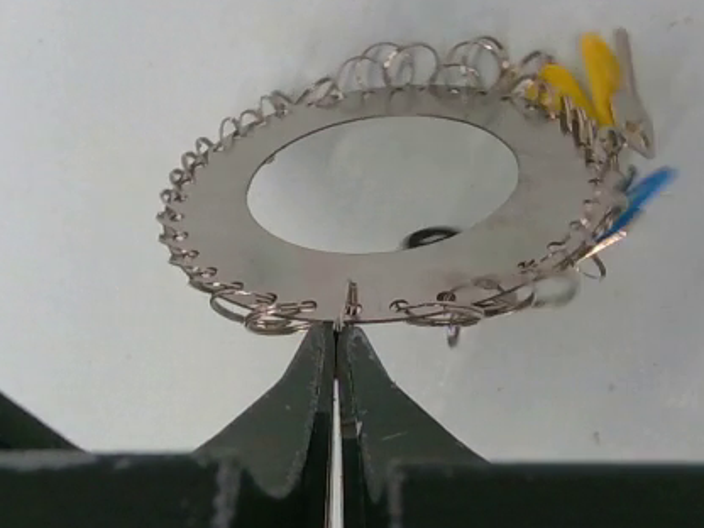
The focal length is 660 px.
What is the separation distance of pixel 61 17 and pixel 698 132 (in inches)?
11.29

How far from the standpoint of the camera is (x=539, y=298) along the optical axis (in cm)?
26.0

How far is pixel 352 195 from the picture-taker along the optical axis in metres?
0.281

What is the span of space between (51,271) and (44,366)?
0.049m

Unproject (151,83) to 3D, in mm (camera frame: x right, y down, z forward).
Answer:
(-93, -84, 305)

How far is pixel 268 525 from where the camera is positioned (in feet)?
0.148

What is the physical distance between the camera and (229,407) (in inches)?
11.99

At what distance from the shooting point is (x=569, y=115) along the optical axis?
0.244m

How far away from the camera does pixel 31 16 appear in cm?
32.3

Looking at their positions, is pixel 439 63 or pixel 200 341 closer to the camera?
pixel 439 63

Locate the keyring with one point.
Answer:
[217,212]

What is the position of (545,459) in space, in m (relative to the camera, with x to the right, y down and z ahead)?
(0.077, 0.078, 0.264)

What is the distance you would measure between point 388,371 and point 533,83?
0.424 feet

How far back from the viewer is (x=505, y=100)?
0.256 metres

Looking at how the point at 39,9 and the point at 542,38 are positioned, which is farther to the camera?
the point at 39,9

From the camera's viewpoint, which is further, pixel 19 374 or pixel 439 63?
pixel 19 374

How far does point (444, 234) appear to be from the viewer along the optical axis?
0.887 ft

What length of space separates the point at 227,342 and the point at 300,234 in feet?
0.200
